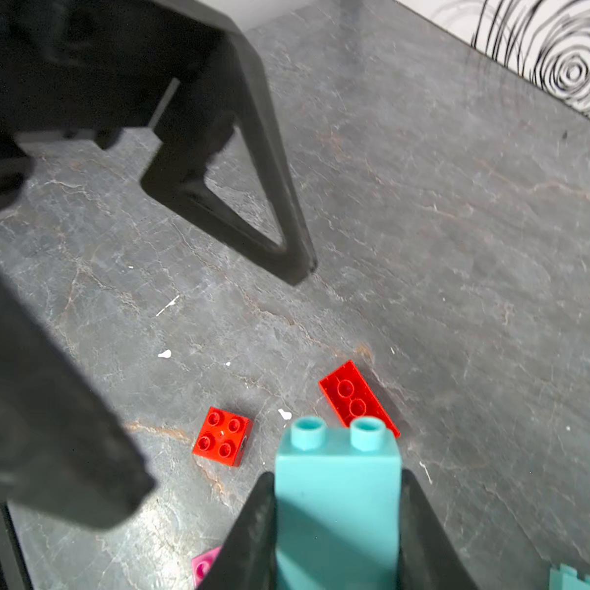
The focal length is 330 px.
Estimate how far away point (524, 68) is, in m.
0.503
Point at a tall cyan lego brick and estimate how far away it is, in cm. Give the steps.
Position in the image: (336, 465)
Endpoints: (277, 503), (398, 503)
Size in pixels = 398 - 277 = 121 px
Real size ~ 3.0 cm
Depth = focal length * real size / size in pixels = 330 * 3.0 / 121 = 8.2 cm
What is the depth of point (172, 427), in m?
0.262
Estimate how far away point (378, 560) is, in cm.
8.1
